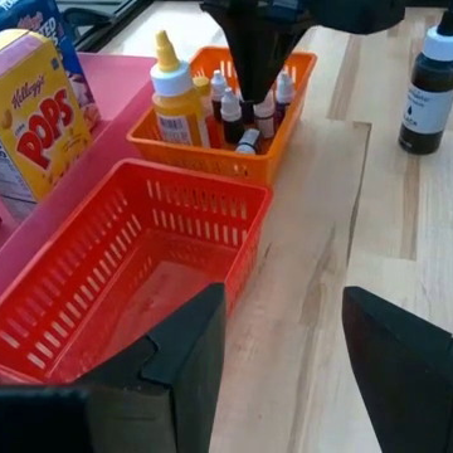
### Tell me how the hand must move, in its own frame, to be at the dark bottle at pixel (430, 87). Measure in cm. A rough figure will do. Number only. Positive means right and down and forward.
13, -5, 23

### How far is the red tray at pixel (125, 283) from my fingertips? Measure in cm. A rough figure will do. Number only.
20

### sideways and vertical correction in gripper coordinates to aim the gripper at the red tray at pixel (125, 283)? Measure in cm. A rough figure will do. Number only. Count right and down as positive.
-10, 7

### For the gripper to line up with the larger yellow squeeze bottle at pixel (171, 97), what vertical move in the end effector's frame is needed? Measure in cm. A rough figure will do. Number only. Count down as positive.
-5

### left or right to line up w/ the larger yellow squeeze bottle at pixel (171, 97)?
left

